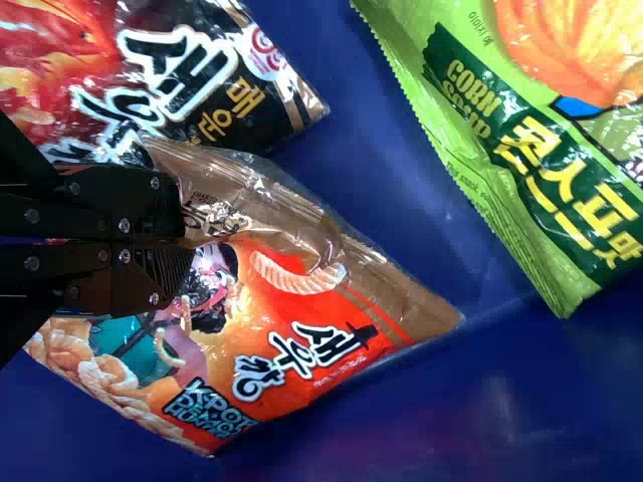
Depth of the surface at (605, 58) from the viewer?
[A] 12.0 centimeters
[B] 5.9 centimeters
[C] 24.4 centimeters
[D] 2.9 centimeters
[A]
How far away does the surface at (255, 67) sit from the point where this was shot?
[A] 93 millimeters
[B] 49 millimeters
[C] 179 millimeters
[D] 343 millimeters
[C]
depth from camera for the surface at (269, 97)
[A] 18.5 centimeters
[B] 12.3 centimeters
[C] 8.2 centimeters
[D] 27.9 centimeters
[A]
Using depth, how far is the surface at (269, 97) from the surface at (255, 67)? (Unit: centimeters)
1.4 centimeters
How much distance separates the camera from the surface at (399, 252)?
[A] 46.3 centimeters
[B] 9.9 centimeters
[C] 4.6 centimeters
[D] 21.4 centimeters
[D]
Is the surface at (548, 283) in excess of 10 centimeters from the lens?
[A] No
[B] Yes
[B]
